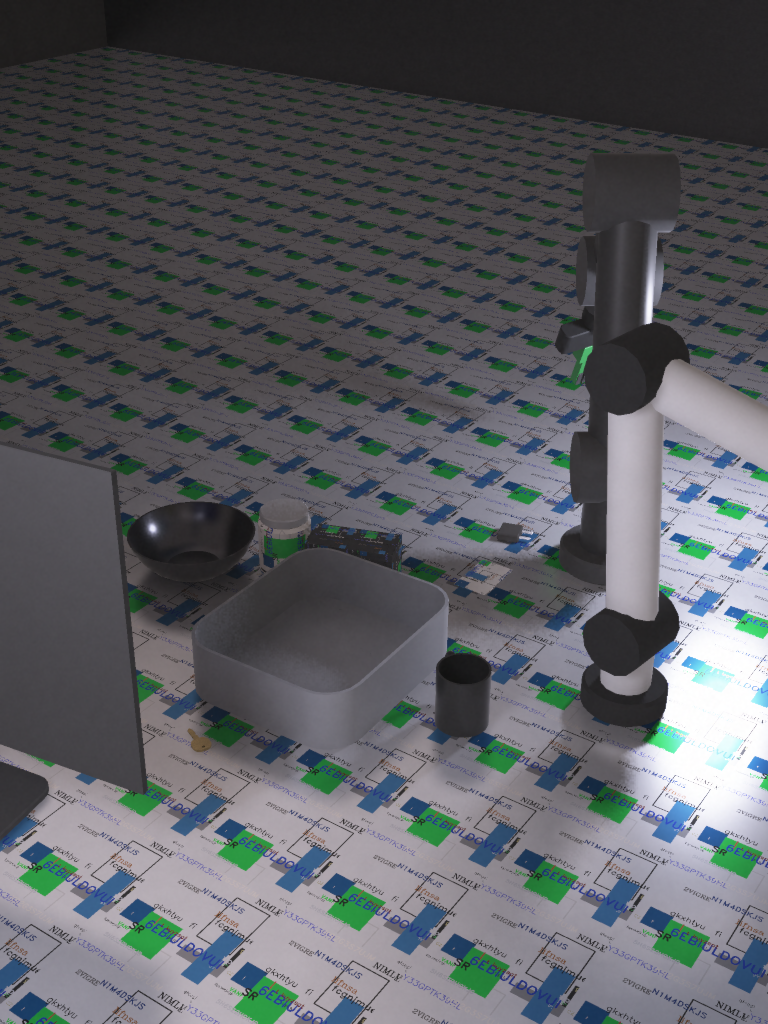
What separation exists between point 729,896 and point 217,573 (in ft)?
2.857

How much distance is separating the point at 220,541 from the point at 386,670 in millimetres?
489

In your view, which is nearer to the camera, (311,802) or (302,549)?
(311,802)

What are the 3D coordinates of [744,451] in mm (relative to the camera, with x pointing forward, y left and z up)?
(1527, -409, 69)

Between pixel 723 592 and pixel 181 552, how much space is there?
82.2 cm

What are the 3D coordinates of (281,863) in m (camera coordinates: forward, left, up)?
(1.498, 0.114, -0.391)

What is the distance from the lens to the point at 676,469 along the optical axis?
234.4 centimetres

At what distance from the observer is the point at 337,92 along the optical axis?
4986 millimetres

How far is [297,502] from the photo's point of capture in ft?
6.592

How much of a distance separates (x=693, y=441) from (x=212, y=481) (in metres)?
0.870

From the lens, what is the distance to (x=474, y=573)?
2.035m

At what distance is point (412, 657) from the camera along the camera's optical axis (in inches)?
68.98

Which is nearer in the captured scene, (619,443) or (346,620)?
(619,443)

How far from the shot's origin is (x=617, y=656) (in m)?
1.675

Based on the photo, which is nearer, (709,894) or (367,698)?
(709,894)

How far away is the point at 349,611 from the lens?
1937mm

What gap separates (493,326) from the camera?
2.930 m
